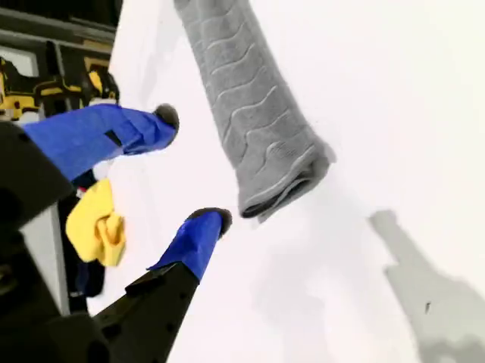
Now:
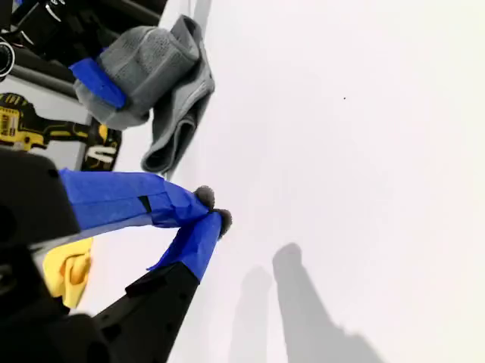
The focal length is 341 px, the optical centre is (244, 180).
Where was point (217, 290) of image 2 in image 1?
[407, 212]
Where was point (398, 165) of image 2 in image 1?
out of view
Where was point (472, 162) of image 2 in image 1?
out of view
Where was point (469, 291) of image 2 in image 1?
out of view
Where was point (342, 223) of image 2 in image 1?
out of view
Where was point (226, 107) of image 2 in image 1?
[350, 29]
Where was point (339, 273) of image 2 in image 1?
out of view
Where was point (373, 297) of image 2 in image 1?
out of view
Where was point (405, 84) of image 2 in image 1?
out of view
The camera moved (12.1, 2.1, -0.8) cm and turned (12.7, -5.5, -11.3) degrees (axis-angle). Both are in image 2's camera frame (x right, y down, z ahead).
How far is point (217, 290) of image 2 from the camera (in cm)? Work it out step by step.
Match in image 1: (407, 212)
Lens distortion: small
Without the rotation = (407, 212) rotated by (-12.7, 5.5, 11.3) degrees = (442, 334)
Parallax in x = 442 - 217 = 225 px
Pixels from centre = 442 - 244 = 198 px
Depth = (focal length · move right - pixels from centre · move ahead) / parallax = (341 · 12.1 - 198 · (-0.8)) / 225 = (4126.1 - (-158.4)) / 225 = 4284.5 / 225 = 19.0 cm
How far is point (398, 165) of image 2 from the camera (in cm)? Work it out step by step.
Match in image 1: out of view, so can't triangulate
Depth by eye ≈ 11.6 cm
